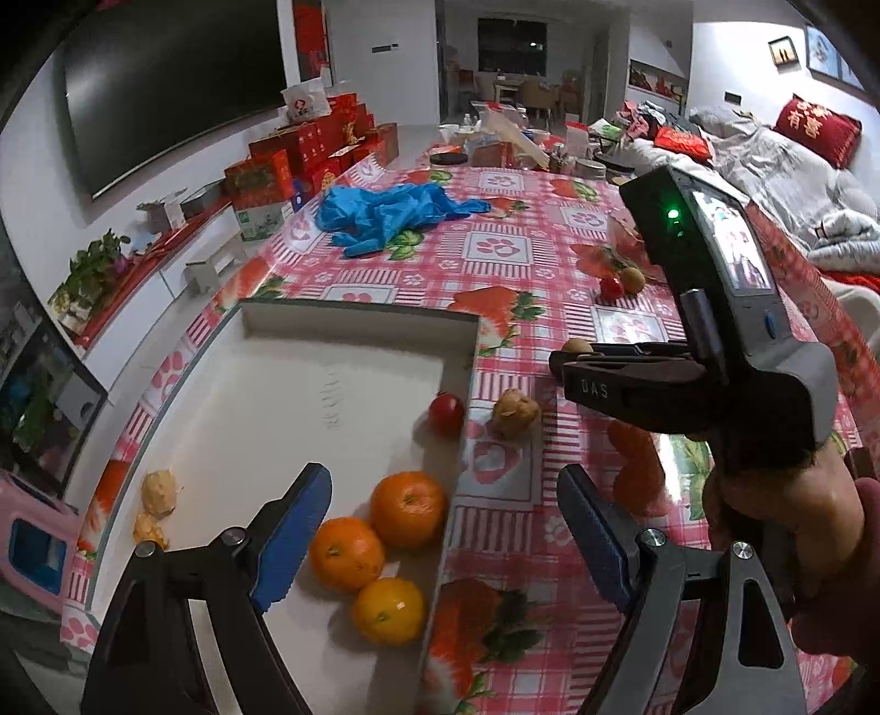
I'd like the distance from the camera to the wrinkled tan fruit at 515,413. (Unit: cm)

19.3 cm

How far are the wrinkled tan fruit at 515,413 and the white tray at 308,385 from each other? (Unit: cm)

14.5 cm

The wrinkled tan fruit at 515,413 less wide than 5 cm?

yes

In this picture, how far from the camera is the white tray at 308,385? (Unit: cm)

23.2 cm

